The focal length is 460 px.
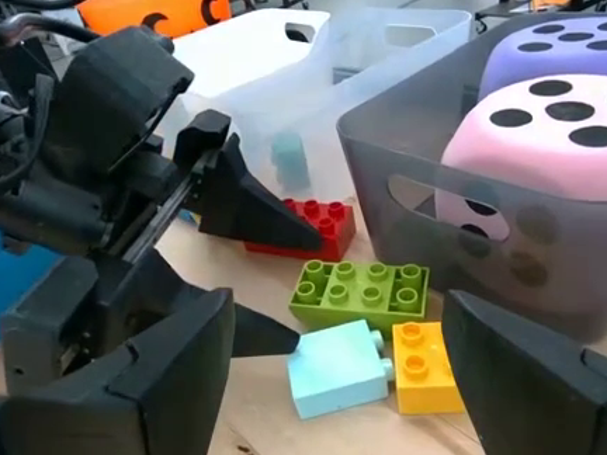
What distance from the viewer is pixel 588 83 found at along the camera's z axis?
0.198 metres

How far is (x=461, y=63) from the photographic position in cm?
28.7

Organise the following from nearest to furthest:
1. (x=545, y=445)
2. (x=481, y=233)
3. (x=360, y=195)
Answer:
(x=545, y=445) → (x=481, y=233) → (x=360, y=195)

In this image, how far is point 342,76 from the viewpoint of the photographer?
1.458ft

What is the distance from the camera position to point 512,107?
0.196 m

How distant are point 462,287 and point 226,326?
149 millimetres

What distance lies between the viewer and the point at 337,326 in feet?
0.679

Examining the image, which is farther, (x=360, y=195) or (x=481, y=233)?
(x=360, y=195)

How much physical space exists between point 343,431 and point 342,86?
20.6 cm

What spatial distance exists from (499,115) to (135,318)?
0.550 feet

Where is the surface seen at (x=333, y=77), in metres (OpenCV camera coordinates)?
(0.029, -0.144, 0.441)

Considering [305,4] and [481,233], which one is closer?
[481,233]

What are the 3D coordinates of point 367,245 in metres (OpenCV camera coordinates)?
(0.038, 0.010, 0.276)

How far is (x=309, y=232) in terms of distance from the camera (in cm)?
25.3

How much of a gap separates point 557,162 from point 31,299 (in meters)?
0.181

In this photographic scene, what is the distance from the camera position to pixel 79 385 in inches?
2.39

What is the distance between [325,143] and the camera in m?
0.309

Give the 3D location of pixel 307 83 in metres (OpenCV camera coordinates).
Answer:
(0.003, -0.133, 0.422)

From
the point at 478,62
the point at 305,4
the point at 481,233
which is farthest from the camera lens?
the point at 305,4

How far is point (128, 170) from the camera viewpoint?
0.199 metres

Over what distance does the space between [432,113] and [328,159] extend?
7.7 cm

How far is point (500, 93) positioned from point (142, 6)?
394 millimetres

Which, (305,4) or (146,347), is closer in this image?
(146,347)
